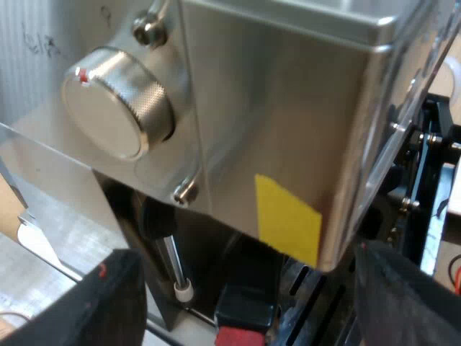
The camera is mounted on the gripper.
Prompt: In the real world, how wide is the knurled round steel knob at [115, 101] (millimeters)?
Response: Maybe 37 mm.

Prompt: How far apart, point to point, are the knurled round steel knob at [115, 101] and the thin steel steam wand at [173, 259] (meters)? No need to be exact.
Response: About 0.15 m, straight-line.

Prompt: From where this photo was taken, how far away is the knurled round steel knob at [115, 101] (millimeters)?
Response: About 144 mm from the camera.

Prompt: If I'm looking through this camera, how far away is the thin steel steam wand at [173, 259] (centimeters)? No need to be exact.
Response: Somewhere near 27 cm.

